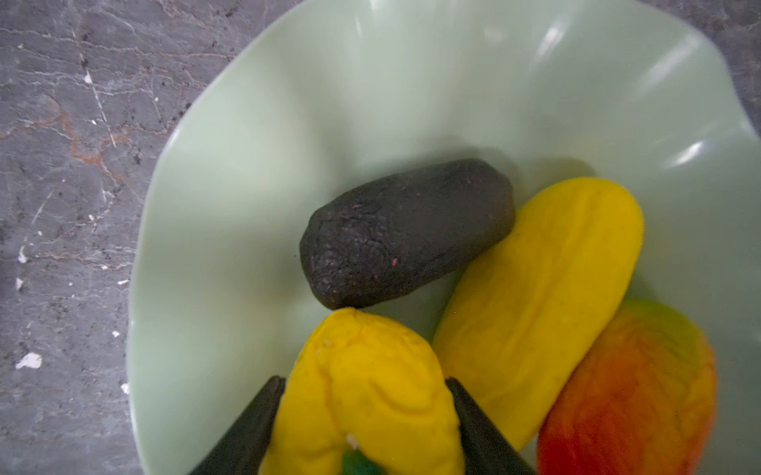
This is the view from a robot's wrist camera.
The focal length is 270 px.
Operator: If the black oval fake fruit at <402, 230> were shoved straight away from the long yellow fruit at <537, 295>, which way would it slide in the camera's view, right or left?
Robot: left
Operator: Does nudging the red-orange oblong fruit at <630, 419> toward the right edge of the picture mean closing in on the black oval fake fruit at <402, 230> sideways?
Robot: no
Operator: Moving the red-orange oblong fruit at <630, 419> the least distance sideways to touch a side border, which border, right or left, would it touch?
Robot: right
Operator: In top-left-origin pixel coordinates, would checking whether the y of the long yellow fruit at <537, 295> exceeds the y of the red-orange oblong fruit at <630, 419> return true?
Robot: no
